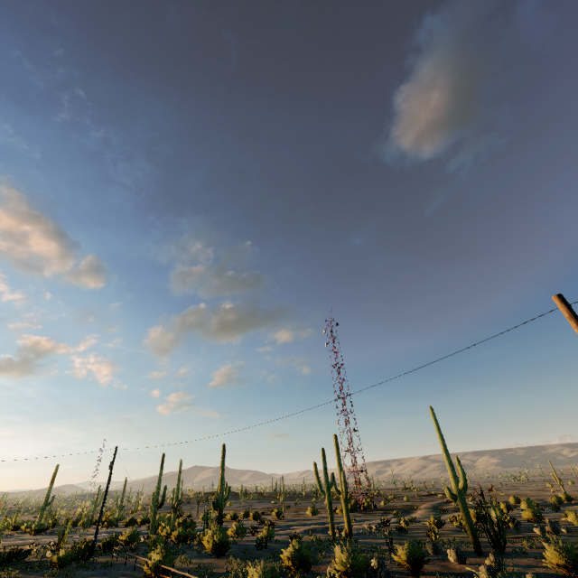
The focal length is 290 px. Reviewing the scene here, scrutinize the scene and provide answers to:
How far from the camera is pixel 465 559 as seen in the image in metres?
19.6

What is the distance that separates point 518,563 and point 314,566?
13625mm

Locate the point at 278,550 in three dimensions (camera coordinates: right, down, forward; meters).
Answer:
(-0.88, 22.28, 24.62)

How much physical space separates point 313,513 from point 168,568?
56220mm

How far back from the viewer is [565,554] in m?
15.1

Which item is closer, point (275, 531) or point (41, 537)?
point (275, 531)

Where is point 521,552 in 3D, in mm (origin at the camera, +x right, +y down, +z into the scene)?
(17364, 19656, 21578)

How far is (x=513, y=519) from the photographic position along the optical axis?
33719mm

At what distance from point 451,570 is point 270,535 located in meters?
18.4

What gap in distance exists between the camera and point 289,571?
62.6ft

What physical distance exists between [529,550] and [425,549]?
24.9 ft

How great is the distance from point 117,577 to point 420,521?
46.6 metres

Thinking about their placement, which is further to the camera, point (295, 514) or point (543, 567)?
point (295, 514)

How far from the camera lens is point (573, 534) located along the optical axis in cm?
2895

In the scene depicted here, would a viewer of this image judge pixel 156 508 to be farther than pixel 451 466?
Yes

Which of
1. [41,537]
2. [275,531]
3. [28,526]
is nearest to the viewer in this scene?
[275,531]

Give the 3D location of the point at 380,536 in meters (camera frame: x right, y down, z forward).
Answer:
(9.91, 26.71, 31.25)

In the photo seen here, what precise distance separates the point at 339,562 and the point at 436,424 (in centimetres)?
1521

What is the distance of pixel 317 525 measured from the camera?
47906mm

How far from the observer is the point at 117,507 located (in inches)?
2581

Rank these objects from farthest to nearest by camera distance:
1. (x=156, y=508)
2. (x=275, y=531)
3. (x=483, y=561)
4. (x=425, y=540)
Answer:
(x=275, y=531), (x=156, y=508), (x=425, y=540), (x=483, y=561)

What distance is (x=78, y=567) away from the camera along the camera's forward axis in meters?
23.2

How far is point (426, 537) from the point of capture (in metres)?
29.5
